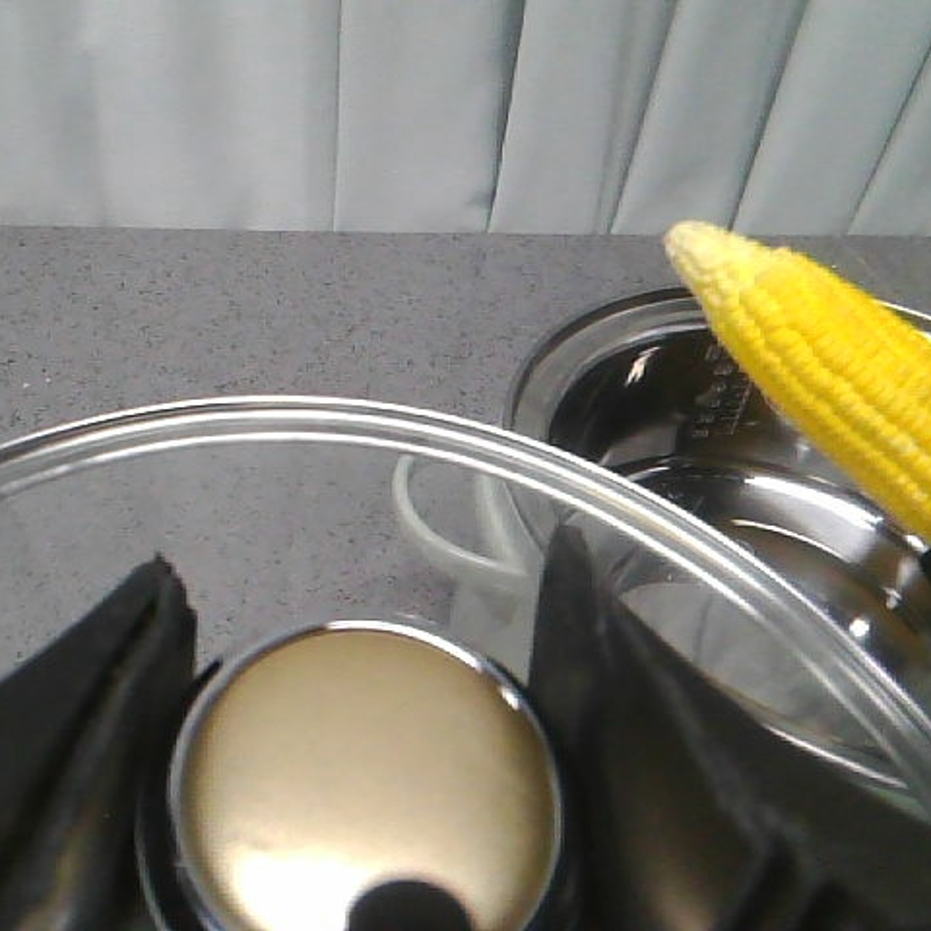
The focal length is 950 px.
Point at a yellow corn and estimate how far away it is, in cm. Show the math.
Position in the image: (900, 412)
Opposite edges: (793, 421), (891, 313)
Apparent size = sqrt((891 - 793)**2 + (421 - 313)**2) = 146 px
True size ~ 4.1 cm
Distance = focal length * true size / apparent size = 950 * 4.1 / 146 = 26.7 cm
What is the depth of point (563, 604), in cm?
11.4
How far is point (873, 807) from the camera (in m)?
0.074
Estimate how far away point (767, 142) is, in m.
0.690
